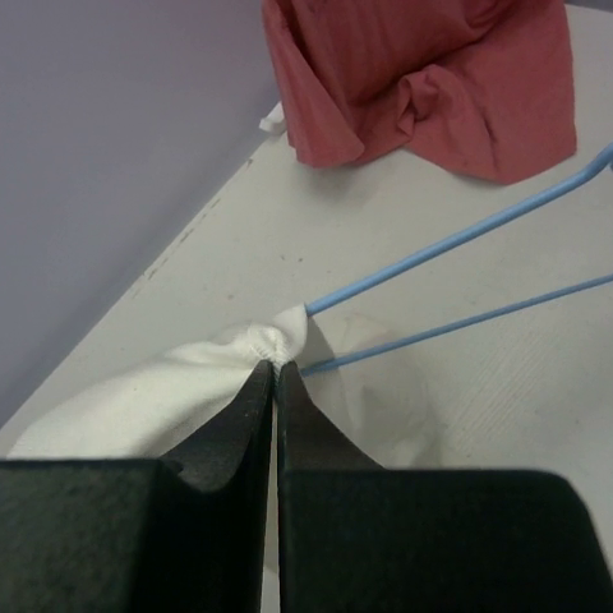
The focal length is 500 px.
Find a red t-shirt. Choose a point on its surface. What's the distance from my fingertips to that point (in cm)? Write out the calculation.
Where the fingertips would meet: pixel (272, 392), depth ~ 14.8 cm
Red t-shirt: pixel (420, 77), depth ~ 65.2 cm
Forward = object depth - fingertip depth = 65.2 - 14.8 = 50.4 cm
Right of the fingertips ~ 16.7 cm
Down from the fingertips ~ -33.2 cm
Total distance = sqrt(forward**2 + right**2 + down**2) = sqrt(50.4**2 + 16.7**2 + (-33.2)**2) = 62.6 cm
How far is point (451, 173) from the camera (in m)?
0.657
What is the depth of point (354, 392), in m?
0.548
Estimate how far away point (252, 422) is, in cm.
9.6
